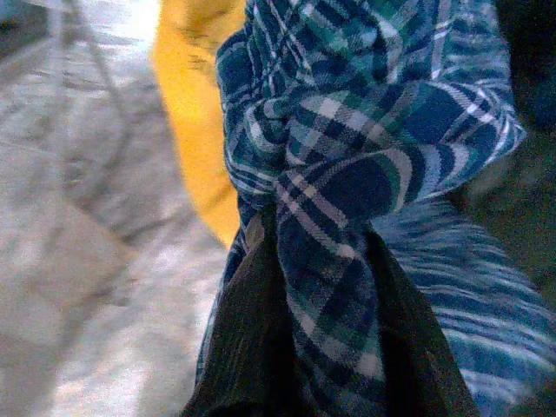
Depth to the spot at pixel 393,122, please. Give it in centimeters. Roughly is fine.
7 centimeters.

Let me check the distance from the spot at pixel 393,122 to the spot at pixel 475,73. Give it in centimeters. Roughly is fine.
roughly 4 centimeters

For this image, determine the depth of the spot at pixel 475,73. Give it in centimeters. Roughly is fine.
Approximately 10 centimeters.

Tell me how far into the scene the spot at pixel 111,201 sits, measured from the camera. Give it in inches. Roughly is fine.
Roughly 37 inches.

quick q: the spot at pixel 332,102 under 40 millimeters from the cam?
No.

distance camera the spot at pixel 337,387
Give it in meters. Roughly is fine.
About 0.06 meters from the camera.

